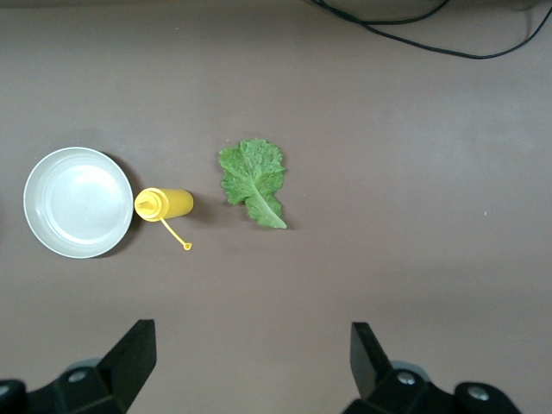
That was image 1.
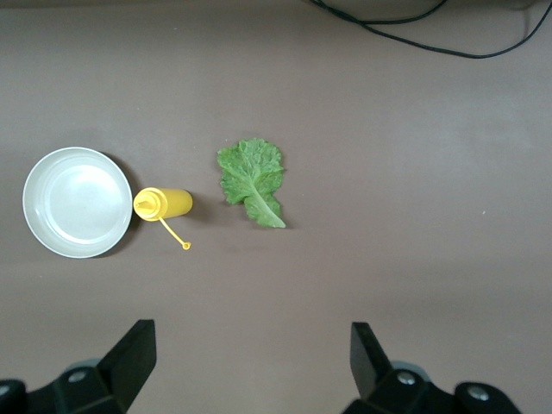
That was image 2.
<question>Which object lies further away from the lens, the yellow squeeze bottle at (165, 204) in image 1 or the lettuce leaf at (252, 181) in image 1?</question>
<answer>The lettuce leaf.</answer>
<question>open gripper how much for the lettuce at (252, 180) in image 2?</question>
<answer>10.9 cm.</answer>
